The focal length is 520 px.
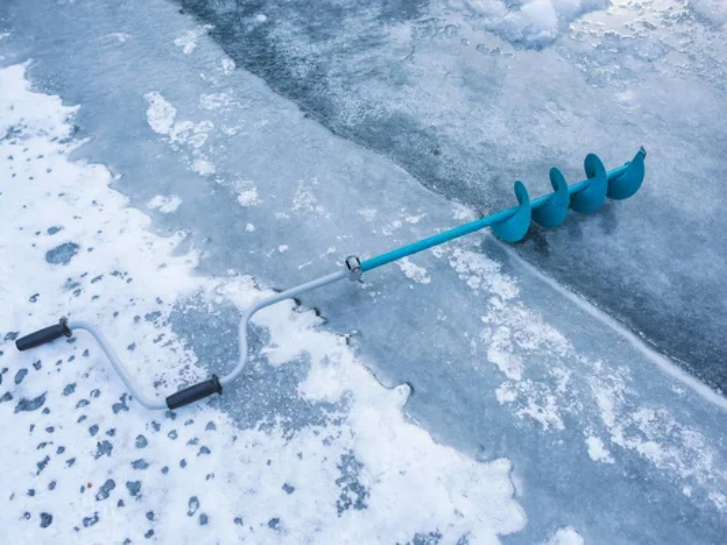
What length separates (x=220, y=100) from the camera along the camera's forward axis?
11.1 ft

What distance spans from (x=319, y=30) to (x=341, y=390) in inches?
111

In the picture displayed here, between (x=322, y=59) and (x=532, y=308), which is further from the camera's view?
(x=322, y=59)

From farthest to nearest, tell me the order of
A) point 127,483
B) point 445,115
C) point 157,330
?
1. point 445,115
2. point 157,330
3. point 127,483

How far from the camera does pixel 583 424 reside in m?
2.14

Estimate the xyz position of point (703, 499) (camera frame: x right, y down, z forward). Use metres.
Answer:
(1.26, 0.84, 1.97)

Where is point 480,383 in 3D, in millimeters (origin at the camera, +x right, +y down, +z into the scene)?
(500, 475, 2244)

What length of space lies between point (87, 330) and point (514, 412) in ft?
6.26

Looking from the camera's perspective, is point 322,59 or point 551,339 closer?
point 551,339

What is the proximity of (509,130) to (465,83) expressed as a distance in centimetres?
51

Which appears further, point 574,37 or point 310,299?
point 574,37

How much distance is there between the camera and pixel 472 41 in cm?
373

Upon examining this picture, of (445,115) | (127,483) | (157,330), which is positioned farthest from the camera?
(445,115)

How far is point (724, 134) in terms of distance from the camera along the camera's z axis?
311 cm

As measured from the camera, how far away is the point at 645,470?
2029 millimetres

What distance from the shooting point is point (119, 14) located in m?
4.02

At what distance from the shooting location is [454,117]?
3.23 metres

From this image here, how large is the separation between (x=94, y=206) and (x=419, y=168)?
5.98ft

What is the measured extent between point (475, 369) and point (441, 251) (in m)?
0.66

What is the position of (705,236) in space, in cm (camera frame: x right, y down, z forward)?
(172, -18, 267)

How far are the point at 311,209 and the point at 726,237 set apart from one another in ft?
6.93

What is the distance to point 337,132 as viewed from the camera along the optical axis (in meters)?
3.18

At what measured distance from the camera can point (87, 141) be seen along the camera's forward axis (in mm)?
3193
